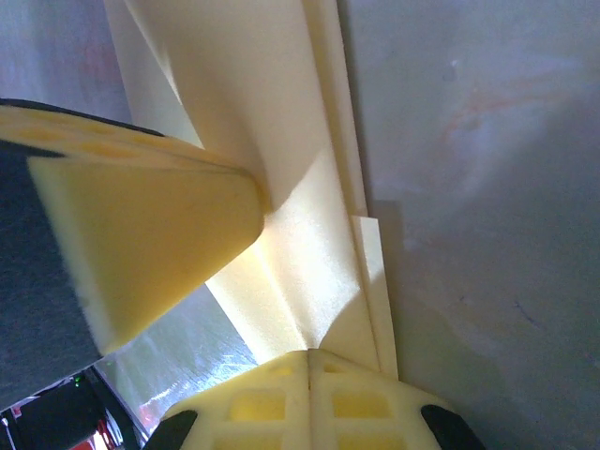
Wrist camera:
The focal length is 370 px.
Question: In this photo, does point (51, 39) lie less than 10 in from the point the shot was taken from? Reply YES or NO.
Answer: YES.

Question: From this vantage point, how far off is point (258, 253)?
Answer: 3.8 in.

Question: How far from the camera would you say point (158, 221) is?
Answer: 2.6 in.

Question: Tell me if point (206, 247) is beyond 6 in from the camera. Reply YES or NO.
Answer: NO.

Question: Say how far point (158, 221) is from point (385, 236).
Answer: 1.6 in.

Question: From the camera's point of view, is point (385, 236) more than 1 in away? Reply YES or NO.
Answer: YES.

